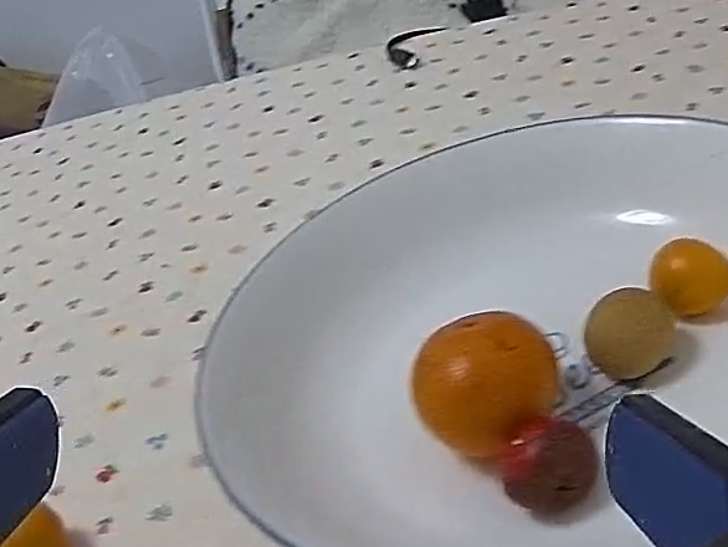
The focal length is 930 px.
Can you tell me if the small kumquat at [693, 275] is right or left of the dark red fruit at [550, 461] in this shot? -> right
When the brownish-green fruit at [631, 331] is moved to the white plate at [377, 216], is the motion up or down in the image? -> up
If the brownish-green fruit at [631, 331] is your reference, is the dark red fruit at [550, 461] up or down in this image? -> down
